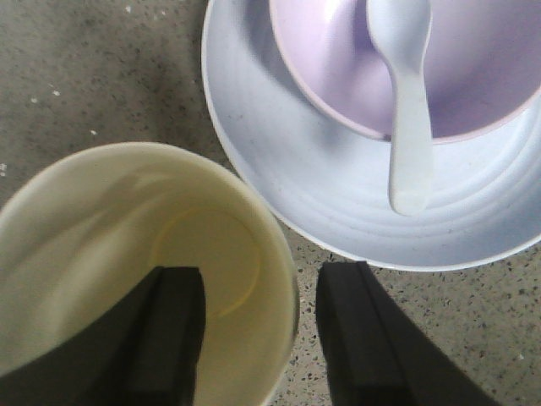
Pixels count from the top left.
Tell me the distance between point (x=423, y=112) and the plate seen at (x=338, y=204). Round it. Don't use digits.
seven centimetres

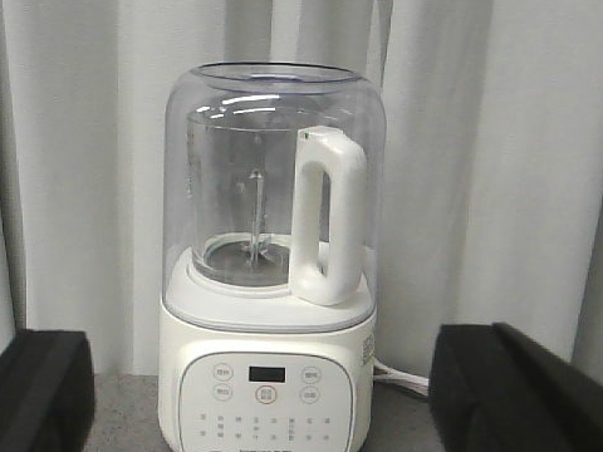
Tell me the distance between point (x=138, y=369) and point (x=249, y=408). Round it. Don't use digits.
twenty-five centimetres

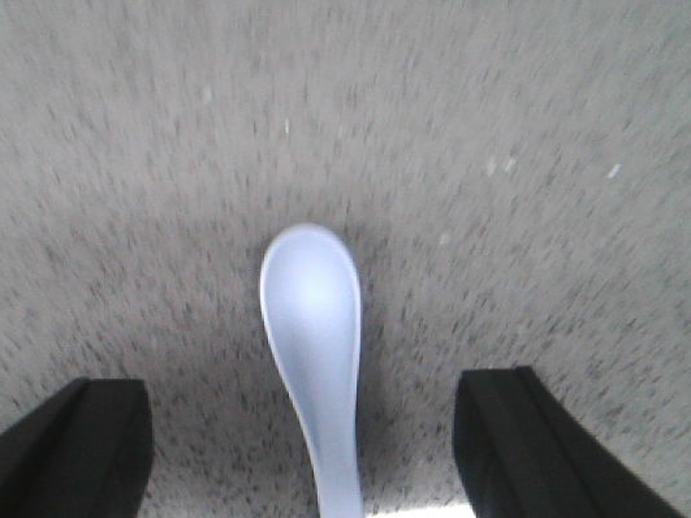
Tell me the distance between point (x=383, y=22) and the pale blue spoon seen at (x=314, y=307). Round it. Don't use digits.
fourteen centimetres

